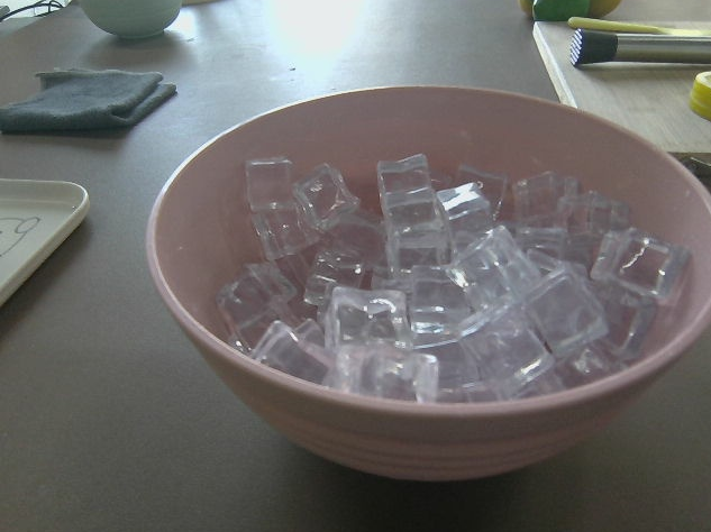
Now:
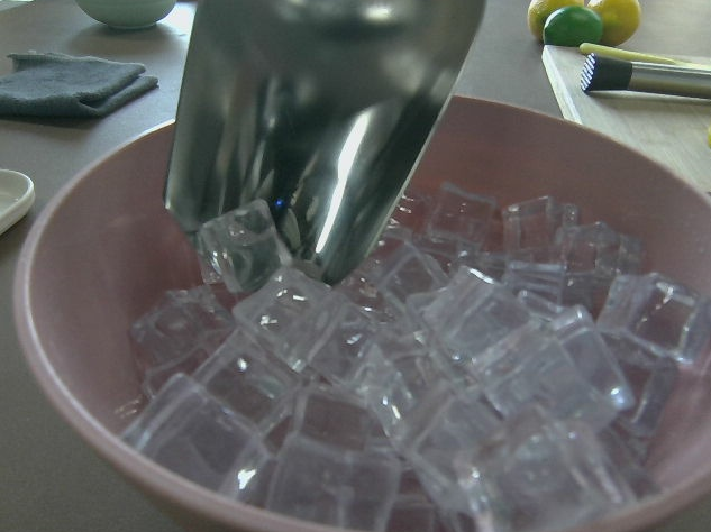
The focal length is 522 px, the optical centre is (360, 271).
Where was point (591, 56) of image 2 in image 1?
[578, 32]
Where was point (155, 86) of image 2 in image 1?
[174, 93]
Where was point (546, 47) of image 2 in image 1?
[536, 24]
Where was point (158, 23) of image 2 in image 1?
[166, 29]
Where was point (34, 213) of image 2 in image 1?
[90, 218]
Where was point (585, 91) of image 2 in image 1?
[575, 65]
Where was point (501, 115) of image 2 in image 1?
[497, 102]
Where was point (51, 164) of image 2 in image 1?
[95, 173]
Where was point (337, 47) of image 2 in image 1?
moved
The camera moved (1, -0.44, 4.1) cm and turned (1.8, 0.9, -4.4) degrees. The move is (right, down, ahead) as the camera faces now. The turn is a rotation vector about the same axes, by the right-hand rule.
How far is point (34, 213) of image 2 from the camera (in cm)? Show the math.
Match in image 1: (90, 218)
Lens distortion: small
Corrected for the turn = (90, 218) rotated by (-1.8, -0.9, 4.4) degrees = (85, 213)
Disparity in x = 85 − 34 = 51 px
Pixels from centre = 85 − 360 = -275 px
Depth = (focal length × move right − pixels from centre × move ahead) ÷ disparity = (522 × 1 − (-275) × 4.1) ÷ 51 = (522 − (-1127.5)) ÷ 51 = 1649.5 ÷ 51 = 32.3 cm
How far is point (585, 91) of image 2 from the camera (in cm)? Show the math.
Match in image 1: (575, 65)
Lens distortion: small
Corrected for the turn = (575, 65) rotated by (-1.8, -0.9, 4.4) degrees = (577, 101)
Disparity in y = 101 − 91 = 10 px
Pixels from centre = 101 − 271 = -170 px
Depth = (focal length × move down − pixels from centre × move ahead) ÷ disparity = (522 × (-0.44) − (-170) × 4.1) ÷ 10 = (-229.68 − (-697)) ÷ 10 = 467.32 ÷ 10 = 46.7 cm
